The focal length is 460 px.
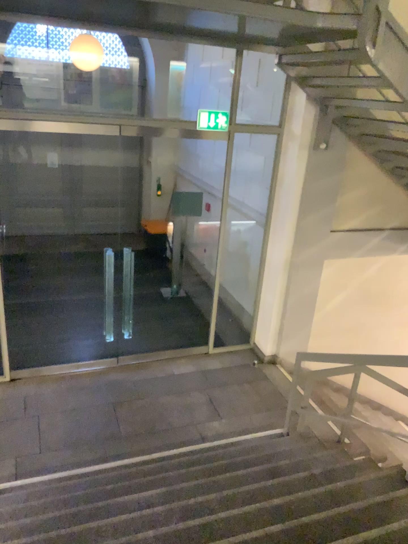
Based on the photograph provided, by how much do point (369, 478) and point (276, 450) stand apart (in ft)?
3.05

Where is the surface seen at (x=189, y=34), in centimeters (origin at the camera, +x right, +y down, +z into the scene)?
(-12, -206, 403)

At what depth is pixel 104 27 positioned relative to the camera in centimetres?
383

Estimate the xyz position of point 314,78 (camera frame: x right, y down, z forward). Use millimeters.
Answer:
(1074, -1808, 4391)

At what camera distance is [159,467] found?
369cm

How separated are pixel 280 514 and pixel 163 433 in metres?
2.12

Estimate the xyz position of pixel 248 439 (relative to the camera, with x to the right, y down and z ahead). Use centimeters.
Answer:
(42, 162, 425)

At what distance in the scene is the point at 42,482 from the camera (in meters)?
3.61

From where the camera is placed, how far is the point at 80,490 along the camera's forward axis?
3.33 m

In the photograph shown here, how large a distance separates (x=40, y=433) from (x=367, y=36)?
4.46 metres

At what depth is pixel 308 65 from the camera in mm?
4203

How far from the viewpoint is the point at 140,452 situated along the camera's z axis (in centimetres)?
417

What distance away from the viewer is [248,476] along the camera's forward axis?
10.7 feet

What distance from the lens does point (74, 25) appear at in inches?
149

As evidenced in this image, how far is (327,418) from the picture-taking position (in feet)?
15.5
